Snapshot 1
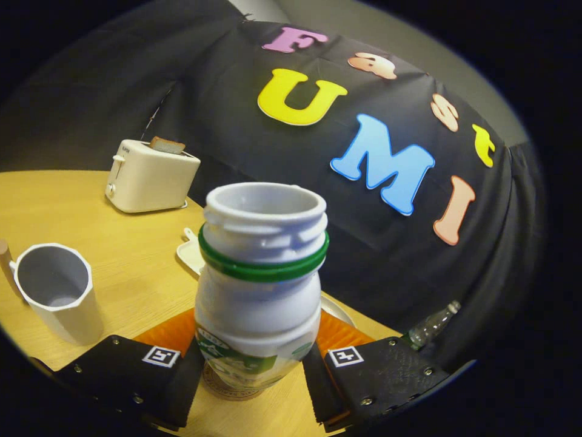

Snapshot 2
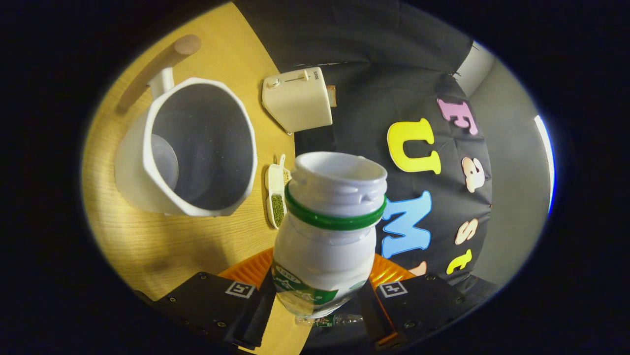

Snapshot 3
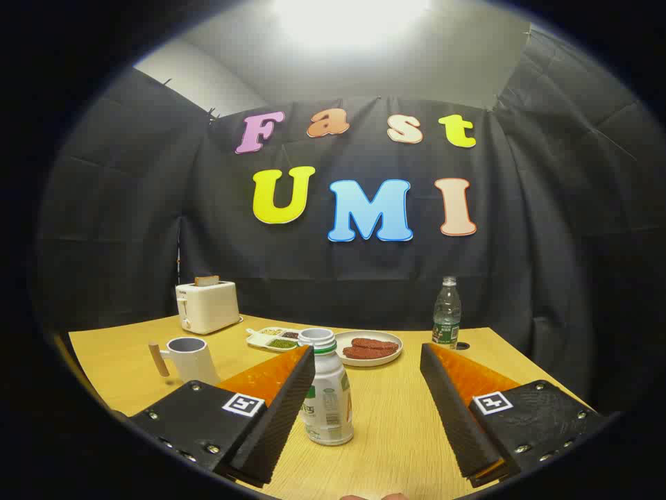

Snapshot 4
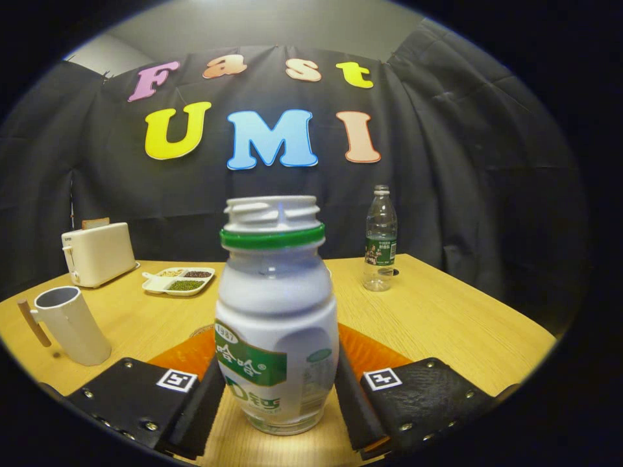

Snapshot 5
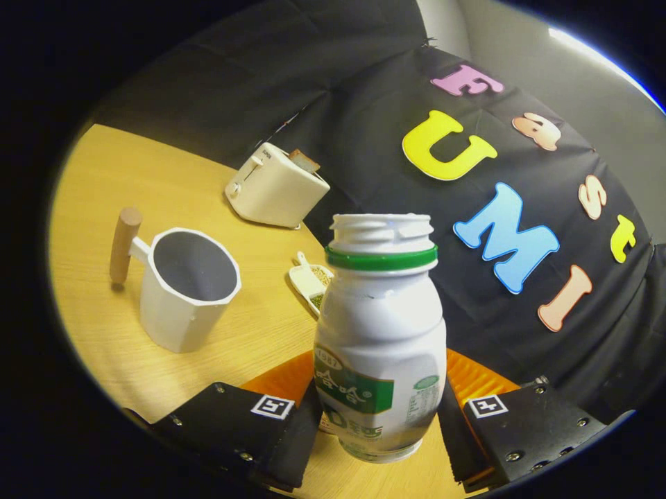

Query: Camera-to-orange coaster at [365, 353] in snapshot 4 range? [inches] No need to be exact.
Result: about 4 in
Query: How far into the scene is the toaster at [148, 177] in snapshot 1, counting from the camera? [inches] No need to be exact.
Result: about 14 in
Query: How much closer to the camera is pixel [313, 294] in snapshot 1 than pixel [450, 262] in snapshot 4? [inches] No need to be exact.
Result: 25 in
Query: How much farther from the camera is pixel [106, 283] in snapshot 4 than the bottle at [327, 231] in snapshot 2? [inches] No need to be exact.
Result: 12 in
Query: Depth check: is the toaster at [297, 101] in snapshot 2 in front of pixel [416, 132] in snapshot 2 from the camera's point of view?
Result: yes
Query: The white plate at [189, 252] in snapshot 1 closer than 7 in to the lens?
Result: no
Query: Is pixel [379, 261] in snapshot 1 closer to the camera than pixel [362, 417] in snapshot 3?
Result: no
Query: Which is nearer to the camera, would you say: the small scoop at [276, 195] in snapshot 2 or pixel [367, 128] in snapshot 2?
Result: the small scoop at [276, 195] in snapshot 2
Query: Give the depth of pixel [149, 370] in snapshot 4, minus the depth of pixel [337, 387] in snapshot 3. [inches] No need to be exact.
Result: -5 in
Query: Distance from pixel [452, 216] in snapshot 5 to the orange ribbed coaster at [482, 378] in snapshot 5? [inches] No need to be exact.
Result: about 27 in
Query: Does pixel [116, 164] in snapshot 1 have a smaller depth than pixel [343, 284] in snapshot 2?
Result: no
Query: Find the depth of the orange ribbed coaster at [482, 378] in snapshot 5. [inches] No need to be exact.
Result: about 3 in
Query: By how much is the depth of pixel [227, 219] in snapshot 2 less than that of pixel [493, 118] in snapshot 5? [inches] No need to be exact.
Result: 17 in
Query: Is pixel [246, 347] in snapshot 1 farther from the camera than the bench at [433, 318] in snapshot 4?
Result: no
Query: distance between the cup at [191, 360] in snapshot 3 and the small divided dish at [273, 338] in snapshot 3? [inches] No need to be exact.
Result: about 13 in
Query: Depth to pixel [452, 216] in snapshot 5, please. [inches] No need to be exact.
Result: about 26 in
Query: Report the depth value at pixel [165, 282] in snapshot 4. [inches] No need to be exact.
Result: about 15 in
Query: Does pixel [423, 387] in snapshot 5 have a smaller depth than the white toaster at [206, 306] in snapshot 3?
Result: yes
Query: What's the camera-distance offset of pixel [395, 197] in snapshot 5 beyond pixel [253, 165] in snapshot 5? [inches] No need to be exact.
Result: about 12 in
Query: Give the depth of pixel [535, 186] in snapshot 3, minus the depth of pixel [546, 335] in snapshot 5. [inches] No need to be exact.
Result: 7 in
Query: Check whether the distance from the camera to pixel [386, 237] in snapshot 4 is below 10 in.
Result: no
